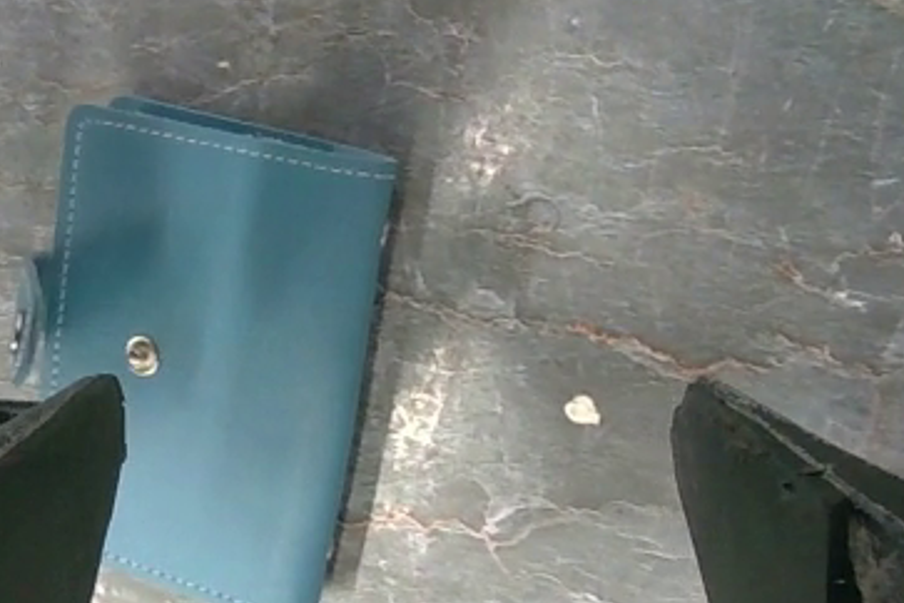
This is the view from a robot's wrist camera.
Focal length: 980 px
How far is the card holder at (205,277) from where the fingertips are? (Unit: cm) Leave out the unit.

7.5

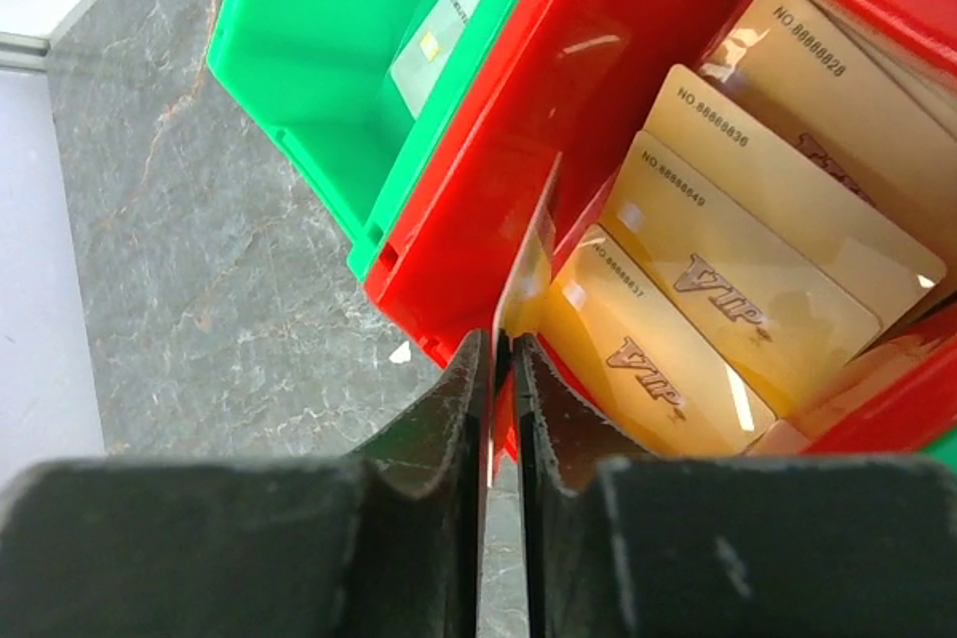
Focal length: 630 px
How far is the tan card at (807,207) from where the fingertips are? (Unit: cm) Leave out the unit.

8.5

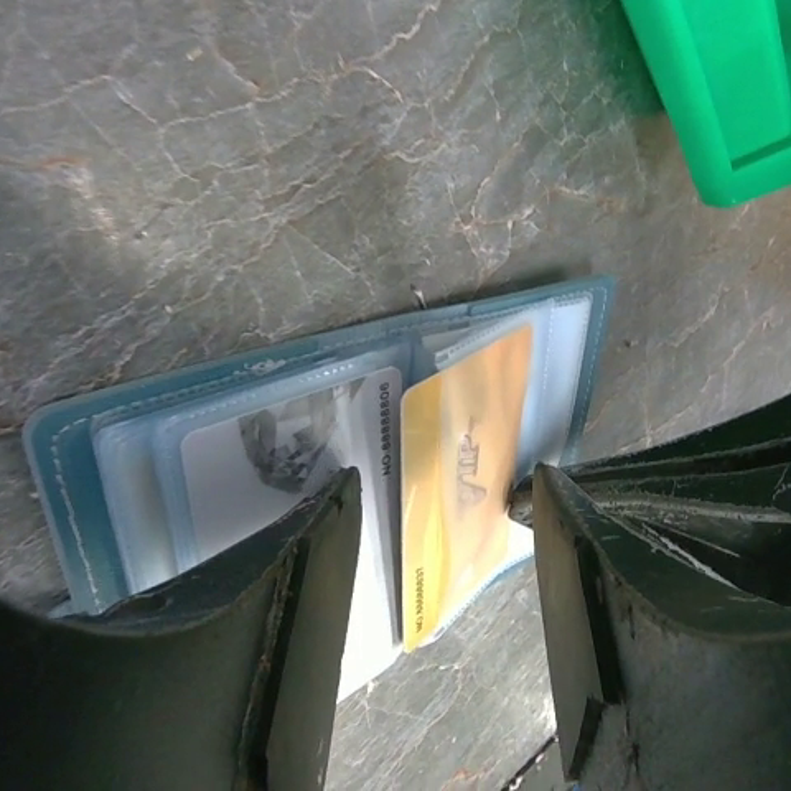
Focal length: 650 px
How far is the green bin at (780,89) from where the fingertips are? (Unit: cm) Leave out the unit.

13.1

